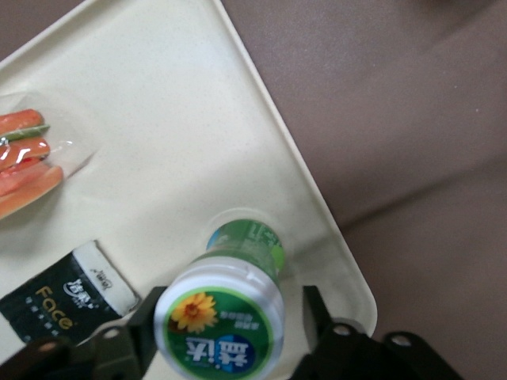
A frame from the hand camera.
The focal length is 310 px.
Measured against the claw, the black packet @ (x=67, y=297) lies left.
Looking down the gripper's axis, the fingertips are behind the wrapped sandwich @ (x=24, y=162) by 39mm.
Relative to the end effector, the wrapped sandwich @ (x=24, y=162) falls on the left.
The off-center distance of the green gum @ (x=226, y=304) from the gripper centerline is 2mm to the left.
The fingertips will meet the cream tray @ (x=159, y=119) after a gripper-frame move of 52mm to the left, 93mm up and 49mm forward.
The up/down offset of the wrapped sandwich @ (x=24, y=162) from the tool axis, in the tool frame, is 66mm up.
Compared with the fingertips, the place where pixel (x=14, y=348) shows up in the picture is lower.
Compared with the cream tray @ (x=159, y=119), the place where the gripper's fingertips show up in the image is lower.
